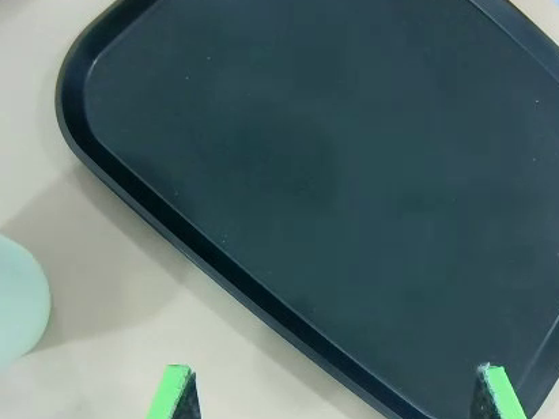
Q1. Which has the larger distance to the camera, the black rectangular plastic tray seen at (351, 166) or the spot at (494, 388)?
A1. The black rectangular plastic tray seen at (351, 166)

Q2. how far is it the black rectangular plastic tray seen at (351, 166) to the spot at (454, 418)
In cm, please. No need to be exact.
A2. ~16 centimetres

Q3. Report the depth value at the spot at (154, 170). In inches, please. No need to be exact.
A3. ~10 inches

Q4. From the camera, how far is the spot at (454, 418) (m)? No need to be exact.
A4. ~0.25 metres

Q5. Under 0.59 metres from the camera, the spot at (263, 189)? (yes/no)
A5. Yes

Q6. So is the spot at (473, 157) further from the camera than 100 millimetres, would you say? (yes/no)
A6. Yes

